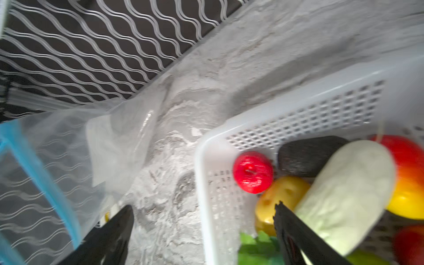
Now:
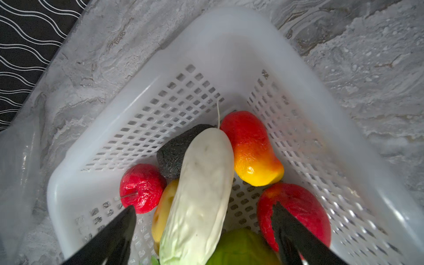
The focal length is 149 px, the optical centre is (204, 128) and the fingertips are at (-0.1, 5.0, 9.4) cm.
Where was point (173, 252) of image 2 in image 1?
[317, 231]
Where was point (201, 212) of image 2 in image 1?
[360, 208]
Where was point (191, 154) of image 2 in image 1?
[355, 156]
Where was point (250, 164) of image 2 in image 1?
[408, 189]
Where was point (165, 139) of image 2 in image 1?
[290, 138]
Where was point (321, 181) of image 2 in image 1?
out of view
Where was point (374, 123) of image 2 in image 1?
out of view
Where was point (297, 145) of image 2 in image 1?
out of view
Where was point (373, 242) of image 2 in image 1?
out of view
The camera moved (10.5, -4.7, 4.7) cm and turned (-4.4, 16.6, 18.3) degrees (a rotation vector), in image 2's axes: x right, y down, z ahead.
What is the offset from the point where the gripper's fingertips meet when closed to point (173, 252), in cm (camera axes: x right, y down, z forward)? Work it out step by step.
In image 1: (317, 231)
Lens distortion: small
With the camera's turn undone = (317, 231) rotated by (4.4, -16.6, -18.3) degrees = (276, 174)
Parallax in x = 276 - 173 = 103 px
Pixels from centre = 276 - 204 = 72 px
Depth = (focal length * move right - pixels from centre * move ahead) / parallax = (149 * 10.5 - 72 * 4.7) / 103 = (1564.5 - 338.4) / 103 = 1226.1 / 103 = 11.9 cm
Right of the camera ≈ -2.5 cm
Down from the camera ≈ 9.4 cm
From the fingertips = (right, down, depth) - fingertips = (-2.5, 9.4, 11.9) - (-0.1, 5.0, 9.4) = (-2.4, 4.4, 2.5) cm
Would closing now pinch that exact spot? no
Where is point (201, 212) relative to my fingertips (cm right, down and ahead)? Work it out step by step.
In image 1: (360, 208)
Lens distortion: small
With the camera's turn undone = (360, 208) rotated by (4.4, -16.6, -18.3) degrees = (298, 145)
Parallax in x = 298 - 201 = 97 px
Pixels from centre = 298 - 204 = 94 px
Depth = (focal length * move right - pixels from centre * move ahead) / parallax = (149 * 10.5 - 94 * 4.7) / 97 = (1564.5 - 441.8) / 97 = 1122.7 / 97 = 11.6 cm
Right of the camera ≈ -0.2 cm
Down from the camera ≈ 6.2 cm
From the fingertips = (right, down, depth) - fingertips = (-0.2, 6.2, 11.6) - (-0.1, 5.0, 9.4) = (-0.1, 1.2, 2.2) cm
Would closing now pinch that exact spot? no
